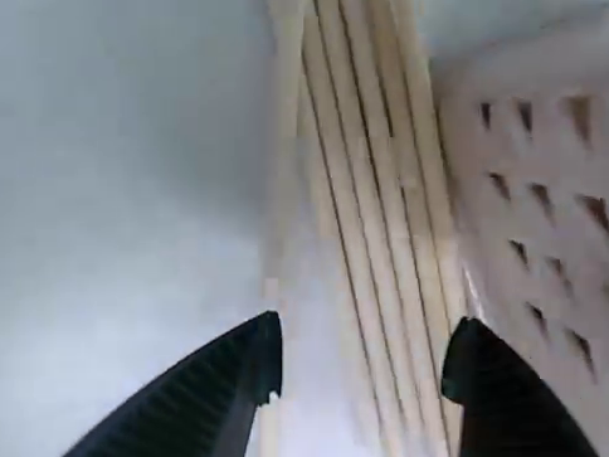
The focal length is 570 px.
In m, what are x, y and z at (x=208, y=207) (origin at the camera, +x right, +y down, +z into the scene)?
(-0.026, -0.006, 0.154)

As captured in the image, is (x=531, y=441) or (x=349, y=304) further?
(x=349, y=304)

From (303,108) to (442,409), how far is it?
0.328ft

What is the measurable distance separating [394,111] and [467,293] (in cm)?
6.0

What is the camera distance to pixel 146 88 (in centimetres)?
14.7

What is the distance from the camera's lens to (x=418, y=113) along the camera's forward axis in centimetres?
15.6

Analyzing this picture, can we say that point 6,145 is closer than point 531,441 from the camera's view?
No

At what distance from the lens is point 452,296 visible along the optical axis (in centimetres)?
16.8

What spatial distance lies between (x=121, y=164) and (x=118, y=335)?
0.05m

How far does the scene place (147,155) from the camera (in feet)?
0.49

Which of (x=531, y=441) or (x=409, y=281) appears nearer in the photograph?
(x=531, y=441)

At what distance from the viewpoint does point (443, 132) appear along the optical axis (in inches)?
6.20

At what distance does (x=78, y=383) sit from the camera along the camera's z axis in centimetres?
15.6

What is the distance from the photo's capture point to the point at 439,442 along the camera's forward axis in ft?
0.58

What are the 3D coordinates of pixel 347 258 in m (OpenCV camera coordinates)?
(0.012, 0.009, 0.162)

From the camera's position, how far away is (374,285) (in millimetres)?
165

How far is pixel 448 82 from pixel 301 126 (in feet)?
0.13
